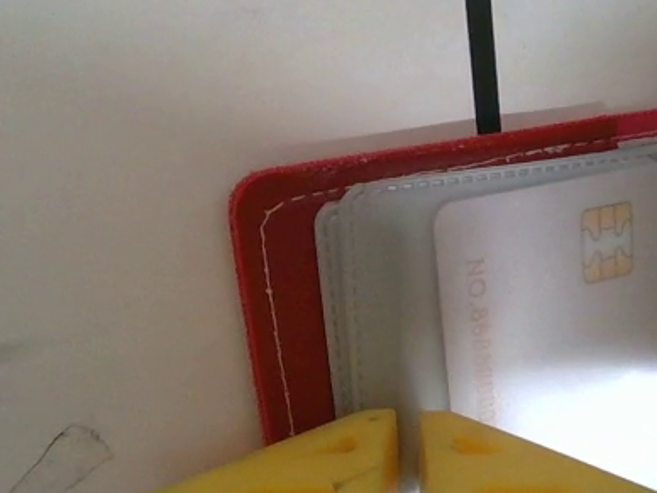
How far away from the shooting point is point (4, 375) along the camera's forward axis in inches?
3.34

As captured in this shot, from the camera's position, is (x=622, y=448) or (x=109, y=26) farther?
(x=622, y=448)

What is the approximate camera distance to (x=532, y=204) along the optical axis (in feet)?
0.295

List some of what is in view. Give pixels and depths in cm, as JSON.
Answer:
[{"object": "pale card", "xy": [585, 312], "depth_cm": 9.6}]

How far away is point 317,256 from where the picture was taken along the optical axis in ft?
0.289

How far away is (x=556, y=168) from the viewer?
0.092 metres

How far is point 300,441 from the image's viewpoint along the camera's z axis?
0.082 meters

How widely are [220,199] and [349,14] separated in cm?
2.9

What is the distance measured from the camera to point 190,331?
0.293 feet

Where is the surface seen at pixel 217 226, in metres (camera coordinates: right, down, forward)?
(-0.014, -0.003, 0.087)

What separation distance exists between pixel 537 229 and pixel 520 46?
1.03 inches

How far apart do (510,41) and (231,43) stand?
0.039 metres

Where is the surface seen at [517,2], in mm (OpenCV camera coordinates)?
(26, -34, 89)

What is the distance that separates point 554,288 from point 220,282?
4.6 cm

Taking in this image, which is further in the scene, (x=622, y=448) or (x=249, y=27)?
(x=622, y=448)

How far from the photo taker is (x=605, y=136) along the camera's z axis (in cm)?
9.7

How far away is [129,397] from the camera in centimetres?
9.0
